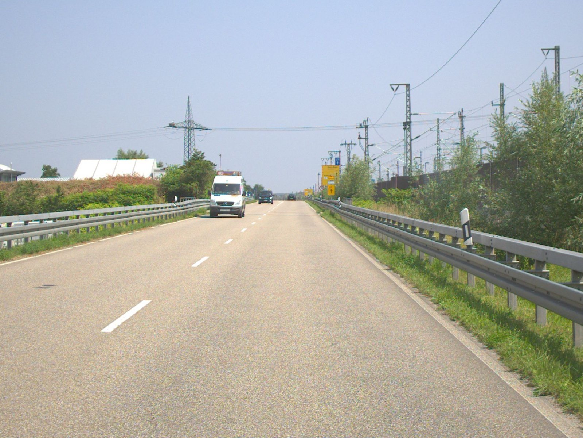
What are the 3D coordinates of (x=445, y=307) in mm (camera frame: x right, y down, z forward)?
(2025, 1162, 16456)

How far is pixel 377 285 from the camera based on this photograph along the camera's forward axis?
66.6ft

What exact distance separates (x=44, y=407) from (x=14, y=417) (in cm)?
34

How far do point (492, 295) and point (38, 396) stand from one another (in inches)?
413

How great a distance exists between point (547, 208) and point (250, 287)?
10.3 metres

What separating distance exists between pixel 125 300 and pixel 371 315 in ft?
12.3

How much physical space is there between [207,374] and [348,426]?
8.22 feet

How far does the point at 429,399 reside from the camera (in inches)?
365

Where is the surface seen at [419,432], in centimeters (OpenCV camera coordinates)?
(82, 136, 797)

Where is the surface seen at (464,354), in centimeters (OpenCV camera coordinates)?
(164, 127, 1181)

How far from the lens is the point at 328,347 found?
1233 cm

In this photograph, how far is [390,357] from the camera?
1167cm

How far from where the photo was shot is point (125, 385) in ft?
32.1

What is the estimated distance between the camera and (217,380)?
395 inches

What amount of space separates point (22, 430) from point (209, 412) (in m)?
1.32

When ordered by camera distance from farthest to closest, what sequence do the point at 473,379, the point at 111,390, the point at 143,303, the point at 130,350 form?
1. the point at 143,303
2. the point at 130,350
3. the point at 473,379
4. the point at 111,390

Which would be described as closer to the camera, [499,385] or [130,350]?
[499,385]

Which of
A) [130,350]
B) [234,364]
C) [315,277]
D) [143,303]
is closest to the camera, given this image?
[234,364]

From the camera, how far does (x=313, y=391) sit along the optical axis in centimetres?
955

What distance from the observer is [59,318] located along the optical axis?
48.2 ft

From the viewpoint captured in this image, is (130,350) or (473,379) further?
(130,350)

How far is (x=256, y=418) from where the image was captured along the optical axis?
829 centimetres
